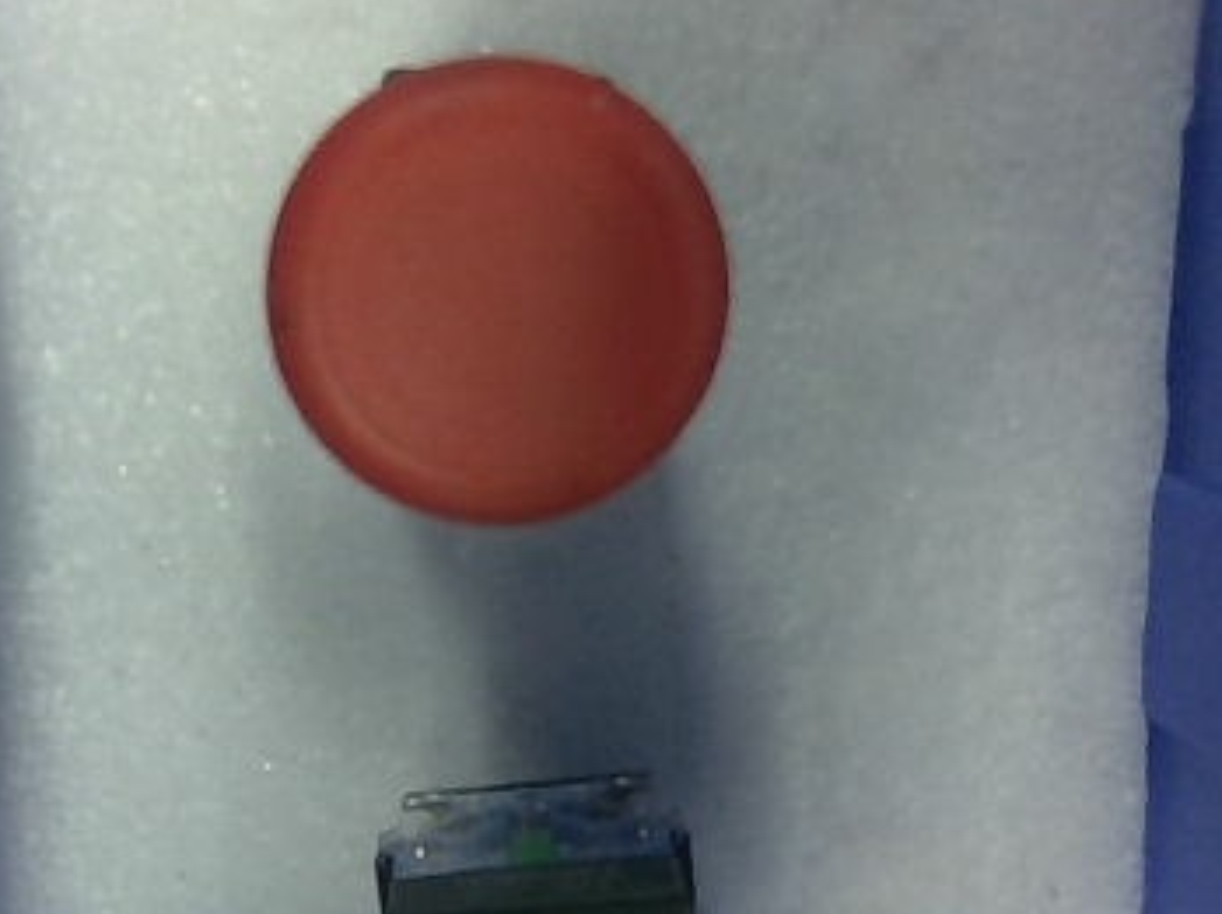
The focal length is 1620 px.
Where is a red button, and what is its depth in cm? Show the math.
Position in the image: (498, 257)
Endpoints: (498, 61), (498, 520)
Size in pixels = 520 - 61 = 459 px
Real size ≈ 3.9 cm
Distance from the camera = focal length × real size / size in pixels = 1620 × 3.9 / 459 = 13.8 cm
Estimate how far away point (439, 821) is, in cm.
19.6
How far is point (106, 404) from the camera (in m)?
0.21
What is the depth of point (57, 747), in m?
0.22
